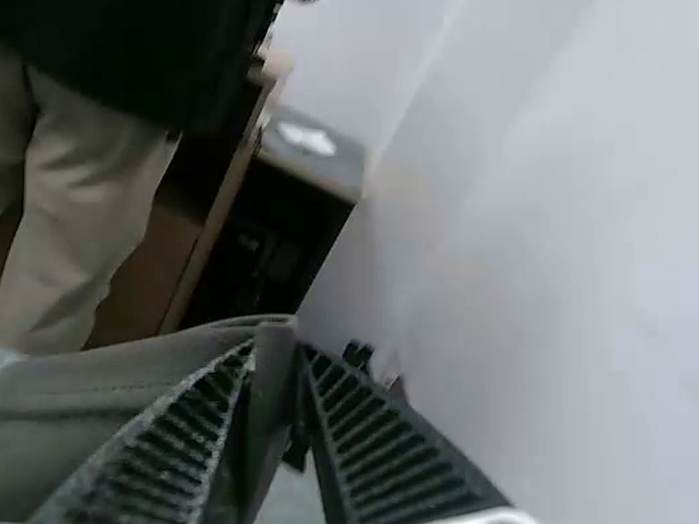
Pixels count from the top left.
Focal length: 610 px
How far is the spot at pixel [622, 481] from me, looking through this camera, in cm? around 69.3 centimeters
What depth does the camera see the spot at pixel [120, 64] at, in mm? around 652 millimeters
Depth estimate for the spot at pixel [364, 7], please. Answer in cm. around 148.5 centimeters
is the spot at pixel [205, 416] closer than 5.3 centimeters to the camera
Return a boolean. false
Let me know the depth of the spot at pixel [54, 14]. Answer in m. around 0.613 meters
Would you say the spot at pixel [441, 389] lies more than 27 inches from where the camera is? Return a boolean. true
